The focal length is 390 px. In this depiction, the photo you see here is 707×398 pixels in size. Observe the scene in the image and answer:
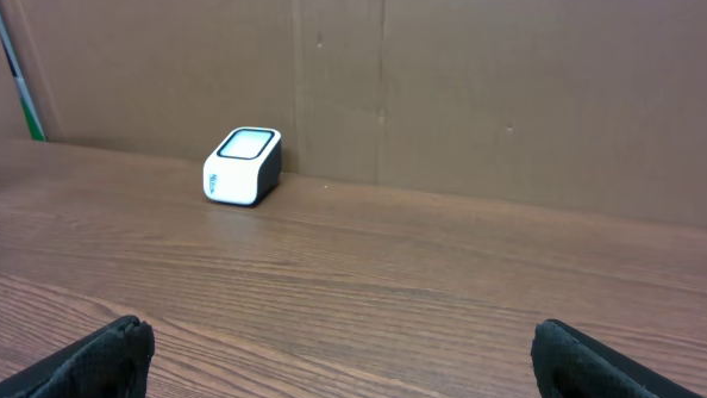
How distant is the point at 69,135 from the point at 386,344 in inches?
36.00

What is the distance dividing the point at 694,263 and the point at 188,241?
0.61 metres

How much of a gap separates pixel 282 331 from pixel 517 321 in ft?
0.72

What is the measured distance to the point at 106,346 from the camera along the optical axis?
77 mm

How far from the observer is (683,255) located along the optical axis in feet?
1.54

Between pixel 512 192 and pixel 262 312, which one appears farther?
pixel 512 192

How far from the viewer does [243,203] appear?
570mm

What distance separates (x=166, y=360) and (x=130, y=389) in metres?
0.28

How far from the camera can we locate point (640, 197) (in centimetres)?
54.2

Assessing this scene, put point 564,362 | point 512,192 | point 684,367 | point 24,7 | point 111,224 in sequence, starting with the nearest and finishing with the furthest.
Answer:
point 564,362 → point 684,367 → point 111,224 → point 512,192 → point 24,7

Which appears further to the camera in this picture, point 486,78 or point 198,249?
point 486,78

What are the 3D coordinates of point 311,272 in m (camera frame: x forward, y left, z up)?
(0.434, 0.048, -0.082)

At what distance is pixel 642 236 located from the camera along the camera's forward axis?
20.03 inches

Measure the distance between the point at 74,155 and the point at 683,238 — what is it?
3.455 ft

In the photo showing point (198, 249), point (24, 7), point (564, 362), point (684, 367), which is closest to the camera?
point (564, 362)

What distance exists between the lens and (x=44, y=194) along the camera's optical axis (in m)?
0.61

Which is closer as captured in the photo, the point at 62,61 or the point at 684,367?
the point at 684,367

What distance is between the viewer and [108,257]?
1.490ft

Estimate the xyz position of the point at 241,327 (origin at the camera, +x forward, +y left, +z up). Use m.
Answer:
(0.356, 0.104, -0.118)

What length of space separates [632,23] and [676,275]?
11.89 inches

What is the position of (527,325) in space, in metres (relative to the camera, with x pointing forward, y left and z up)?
(0.360, -0.162, -0.118)

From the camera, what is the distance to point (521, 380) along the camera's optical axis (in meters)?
0.31

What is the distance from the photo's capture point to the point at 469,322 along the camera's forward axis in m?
0.36
